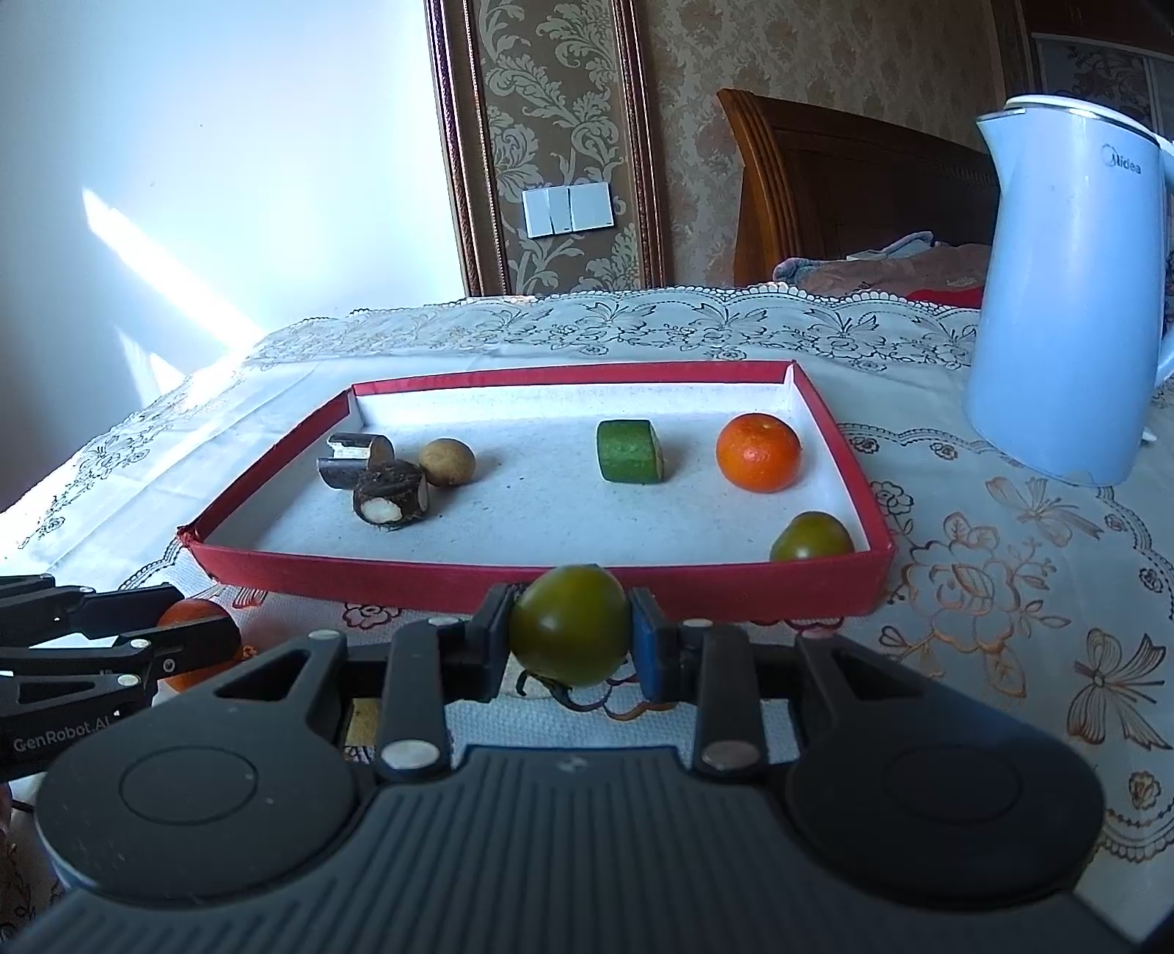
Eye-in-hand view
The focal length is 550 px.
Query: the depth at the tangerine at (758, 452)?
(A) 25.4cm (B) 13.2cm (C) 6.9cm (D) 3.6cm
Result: A
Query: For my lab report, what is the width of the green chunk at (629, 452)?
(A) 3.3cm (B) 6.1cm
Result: A
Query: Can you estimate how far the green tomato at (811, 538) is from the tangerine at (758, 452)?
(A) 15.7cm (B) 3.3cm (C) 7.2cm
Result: C
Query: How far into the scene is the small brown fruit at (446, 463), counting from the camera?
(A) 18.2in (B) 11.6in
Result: B
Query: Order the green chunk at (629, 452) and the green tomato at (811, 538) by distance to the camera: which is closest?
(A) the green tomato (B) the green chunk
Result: A
